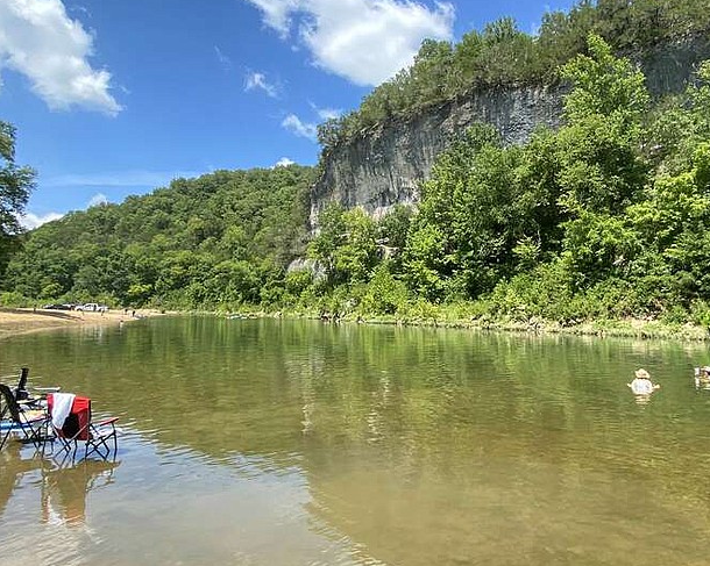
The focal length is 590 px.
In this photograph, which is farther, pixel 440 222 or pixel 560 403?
pixel 440 222

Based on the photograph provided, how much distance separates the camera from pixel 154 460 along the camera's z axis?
35.4ft

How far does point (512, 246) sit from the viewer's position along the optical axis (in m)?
56.9

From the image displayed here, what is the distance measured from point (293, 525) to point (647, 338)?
29.7 metres

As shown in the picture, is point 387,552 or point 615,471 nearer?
point 387,552

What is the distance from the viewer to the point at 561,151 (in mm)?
50937

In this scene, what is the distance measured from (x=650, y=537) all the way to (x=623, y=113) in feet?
154

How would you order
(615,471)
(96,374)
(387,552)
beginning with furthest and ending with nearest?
(96,374)
(615,471)
(387,552)

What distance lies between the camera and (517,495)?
8740 mm

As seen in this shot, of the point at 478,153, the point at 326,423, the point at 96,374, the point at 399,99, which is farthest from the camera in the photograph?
the point at 399,99

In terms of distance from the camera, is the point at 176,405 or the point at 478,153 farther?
the point at 478,153

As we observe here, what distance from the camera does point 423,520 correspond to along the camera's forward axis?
26.0 feet

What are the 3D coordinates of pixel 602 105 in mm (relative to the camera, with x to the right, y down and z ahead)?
(21040, -15165, 49474)

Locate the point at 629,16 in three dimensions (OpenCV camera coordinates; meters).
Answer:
(26.65, -25.92, 56.09)

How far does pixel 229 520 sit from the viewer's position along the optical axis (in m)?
8.02

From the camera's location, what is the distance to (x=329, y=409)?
15.2 m

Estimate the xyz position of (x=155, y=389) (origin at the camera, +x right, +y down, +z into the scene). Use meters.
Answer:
(-6.12, 3.27, 18.21)

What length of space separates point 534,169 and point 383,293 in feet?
67.5

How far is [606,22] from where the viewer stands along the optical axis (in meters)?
57.7

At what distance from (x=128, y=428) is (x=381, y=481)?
6.49 metres

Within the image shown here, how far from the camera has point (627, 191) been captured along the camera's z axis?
4577 cm

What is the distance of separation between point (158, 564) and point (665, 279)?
121ft

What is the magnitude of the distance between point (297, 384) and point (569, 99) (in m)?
43.5
